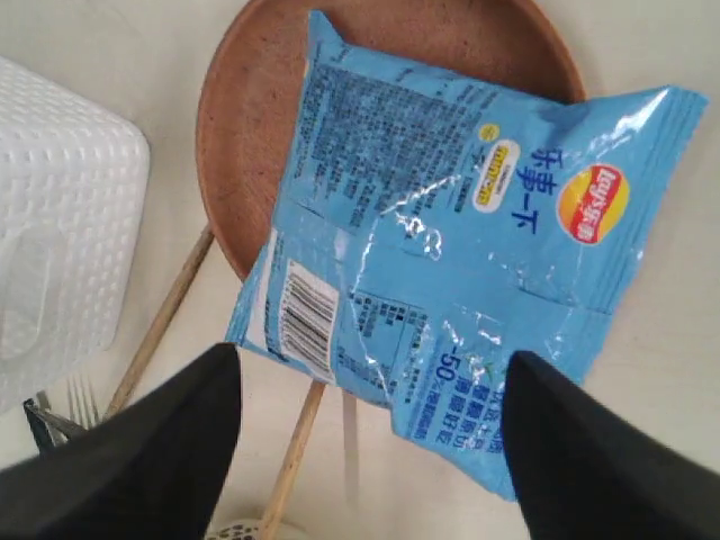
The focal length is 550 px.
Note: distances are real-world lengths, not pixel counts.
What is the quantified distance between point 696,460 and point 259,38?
21.4 centimetres

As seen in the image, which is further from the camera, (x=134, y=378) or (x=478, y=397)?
(x=134, y=378)

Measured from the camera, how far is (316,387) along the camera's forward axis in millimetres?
237

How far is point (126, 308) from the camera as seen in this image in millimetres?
277

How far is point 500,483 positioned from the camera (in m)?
0.163

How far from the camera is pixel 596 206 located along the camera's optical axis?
0.141m

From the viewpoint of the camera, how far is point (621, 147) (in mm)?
140

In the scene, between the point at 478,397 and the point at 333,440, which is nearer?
the point at 478,397

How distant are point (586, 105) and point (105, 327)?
23.7 centimetres

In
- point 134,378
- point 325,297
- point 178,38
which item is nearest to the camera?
point 325,297

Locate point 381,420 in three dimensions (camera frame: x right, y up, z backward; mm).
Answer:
(9, -73, -233)

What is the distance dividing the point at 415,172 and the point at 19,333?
0.172m

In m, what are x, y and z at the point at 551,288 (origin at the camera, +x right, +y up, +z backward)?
(0.051, -0.011, -0.147)

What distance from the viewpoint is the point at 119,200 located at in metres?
0.242

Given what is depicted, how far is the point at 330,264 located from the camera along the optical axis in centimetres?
17.1

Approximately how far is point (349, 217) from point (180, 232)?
0.379 feet

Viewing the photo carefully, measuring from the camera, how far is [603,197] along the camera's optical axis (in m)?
0.140

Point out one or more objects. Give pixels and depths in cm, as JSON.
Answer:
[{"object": "chopstick", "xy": [295, 450], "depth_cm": 23.4}, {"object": "plate", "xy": [249, 135], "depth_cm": 22.7}, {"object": "packet", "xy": [450, 258], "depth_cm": 15.7}]
